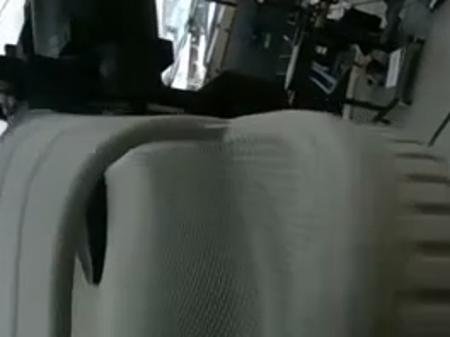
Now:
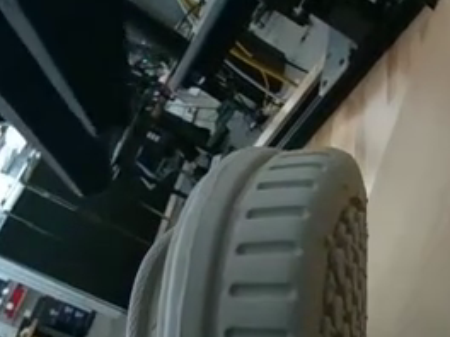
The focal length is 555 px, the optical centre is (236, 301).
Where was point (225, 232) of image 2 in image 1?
moved
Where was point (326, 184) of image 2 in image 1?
moved
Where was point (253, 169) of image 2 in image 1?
moved
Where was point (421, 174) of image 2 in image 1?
out of view
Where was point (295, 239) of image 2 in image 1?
moved
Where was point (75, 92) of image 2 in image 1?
moved
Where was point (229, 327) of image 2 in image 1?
moved
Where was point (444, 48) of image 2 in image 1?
out of view
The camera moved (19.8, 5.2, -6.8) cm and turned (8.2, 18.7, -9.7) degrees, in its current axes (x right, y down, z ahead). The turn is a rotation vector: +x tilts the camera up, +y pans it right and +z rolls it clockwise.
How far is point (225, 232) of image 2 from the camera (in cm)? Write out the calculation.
In image 1: it moved, so can't triangulate
Depth: about 6.9 cm
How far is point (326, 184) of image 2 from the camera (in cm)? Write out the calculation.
In image 1: it moved, so can't triangulate
Depth: about 7.7 cm
